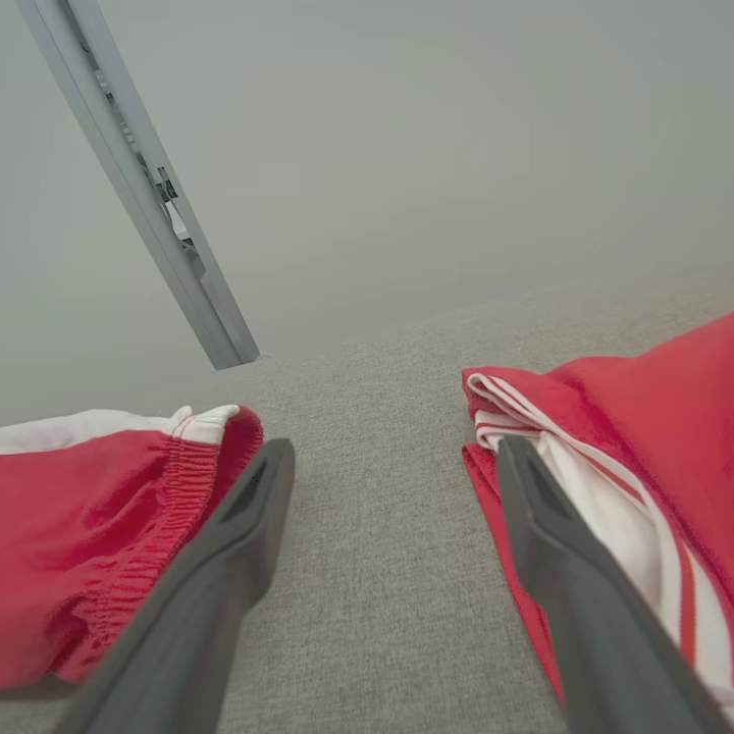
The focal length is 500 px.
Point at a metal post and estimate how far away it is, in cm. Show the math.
Location: (145, 193)
Edge pixels: (116, 190), (170, 162)
Apparent size = √((170 - 116)² + (190 - 162)²) = 61 px
True size ≈ 7.3 cm
Distance from the camera = focal length · true size / apparent size = 500 · 7.3 / 61 = 59.8 cm
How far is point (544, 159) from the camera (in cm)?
55.8
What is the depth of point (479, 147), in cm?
55.3
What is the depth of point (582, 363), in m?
0.22
